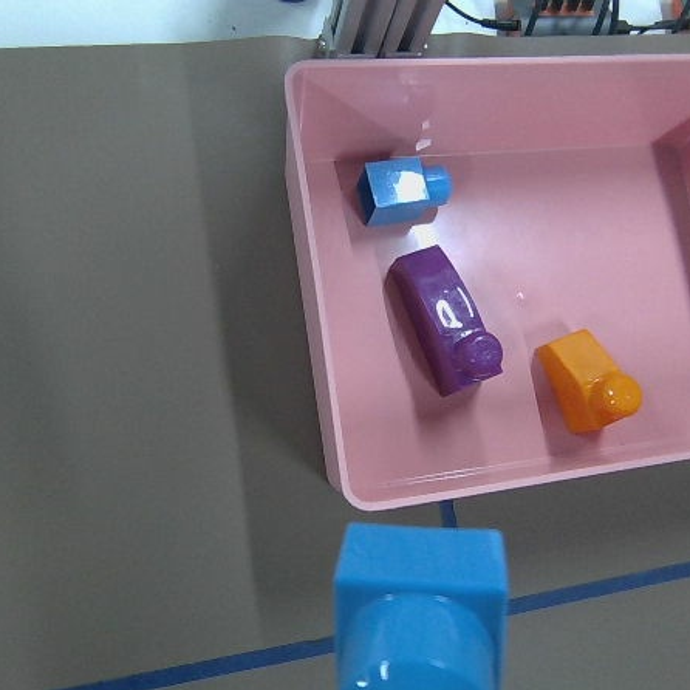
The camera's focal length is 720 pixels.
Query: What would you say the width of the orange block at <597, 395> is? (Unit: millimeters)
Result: 43 mm
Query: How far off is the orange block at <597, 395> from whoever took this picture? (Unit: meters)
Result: 0.450 m
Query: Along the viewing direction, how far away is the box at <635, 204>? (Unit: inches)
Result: 21.0 in
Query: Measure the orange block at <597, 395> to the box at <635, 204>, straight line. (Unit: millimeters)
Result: 170 mm
